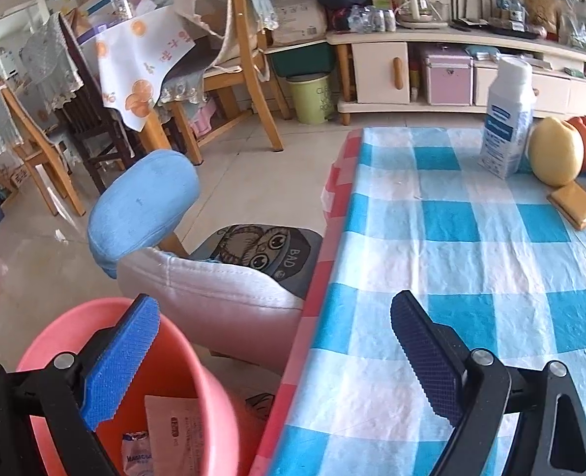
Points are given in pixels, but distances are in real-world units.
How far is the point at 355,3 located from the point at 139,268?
1.33 meters

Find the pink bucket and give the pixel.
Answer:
(221, 419)

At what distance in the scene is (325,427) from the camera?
0.16 m

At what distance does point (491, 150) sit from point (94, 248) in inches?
21.35

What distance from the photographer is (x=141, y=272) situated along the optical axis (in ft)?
0.94

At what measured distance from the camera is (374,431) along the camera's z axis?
156mm

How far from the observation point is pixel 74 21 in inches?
28.75

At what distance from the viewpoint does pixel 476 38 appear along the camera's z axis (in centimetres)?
89.1

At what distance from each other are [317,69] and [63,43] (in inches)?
43.36

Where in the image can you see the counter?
(472, 281)

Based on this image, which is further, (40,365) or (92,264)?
(92,264)

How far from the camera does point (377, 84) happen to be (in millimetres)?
1165

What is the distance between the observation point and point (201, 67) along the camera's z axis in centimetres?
106.4

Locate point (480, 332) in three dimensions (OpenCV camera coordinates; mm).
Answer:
(137, 71, 183)

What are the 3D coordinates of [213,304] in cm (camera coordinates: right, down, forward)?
(-6.9, 5.9, 25.5)

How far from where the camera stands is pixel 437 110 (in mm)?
1141

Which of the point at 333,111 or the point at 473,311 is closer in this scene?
the point at 473,311

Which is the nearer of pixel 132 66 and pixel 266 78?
pixel 132 66

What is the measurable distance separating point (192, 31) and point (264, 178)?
67.9cm
